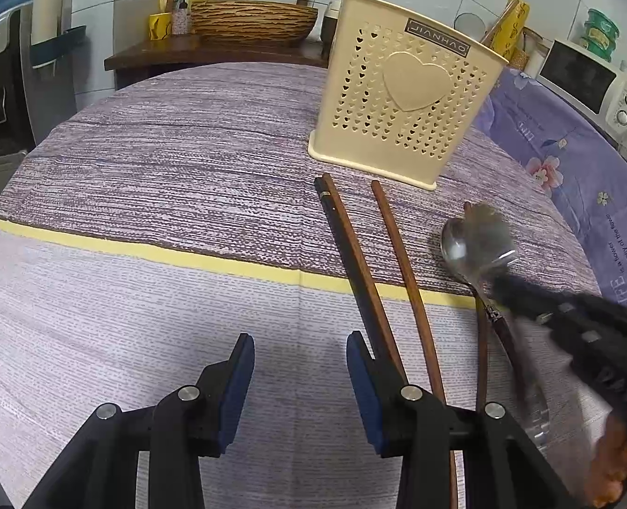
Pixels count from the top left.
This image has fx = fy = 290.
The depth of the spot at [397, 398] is 3 in.
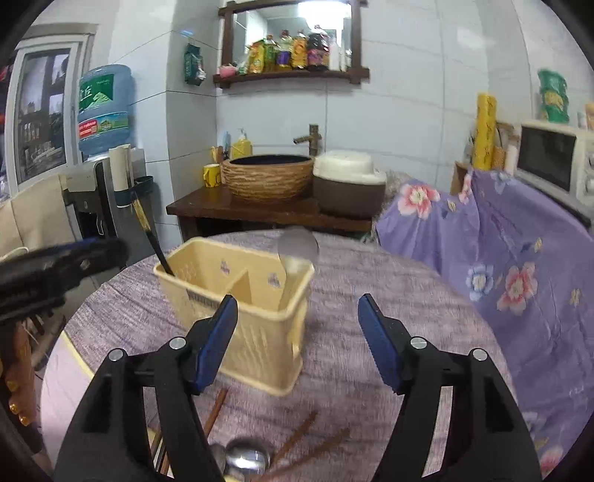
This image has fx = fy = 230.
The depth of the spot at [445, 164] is 37 in.
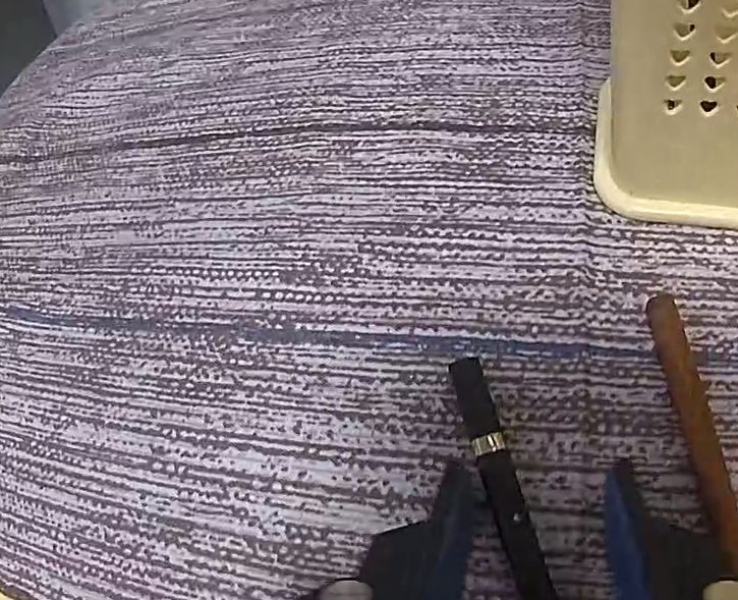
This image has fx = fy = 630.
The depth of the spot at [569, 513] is 5 in.
